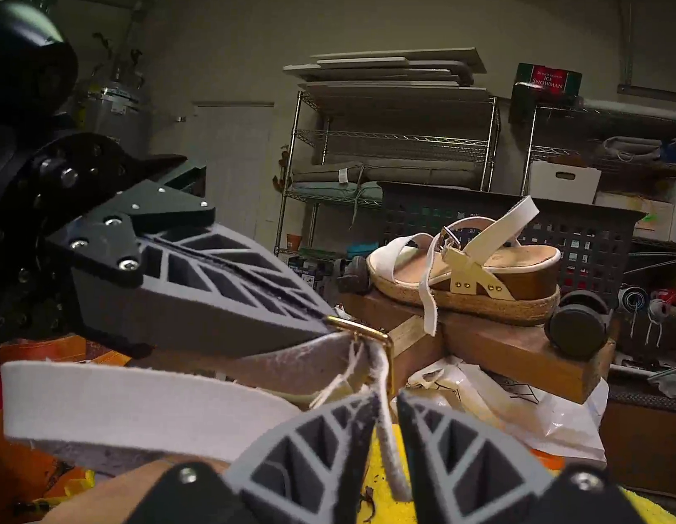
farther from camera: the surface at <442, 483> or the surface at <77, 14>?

The surface at <77, 14>

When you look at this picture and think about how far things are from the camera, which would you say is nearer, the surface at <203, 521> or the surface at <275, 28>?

The surface at <203, 521>

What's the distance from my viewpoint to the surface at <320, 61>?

2.38 metres

